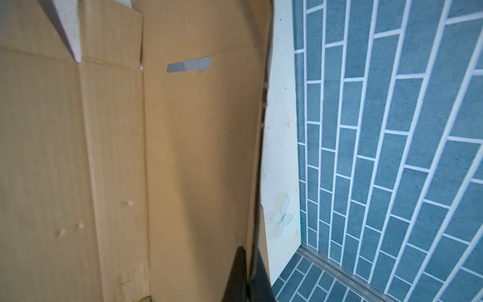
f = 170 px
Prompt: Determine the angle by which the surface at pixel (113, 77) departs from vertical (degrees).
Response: 90 degrees

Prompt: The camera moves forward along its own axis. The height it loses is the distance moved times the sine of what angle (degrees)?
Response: 45 degrees

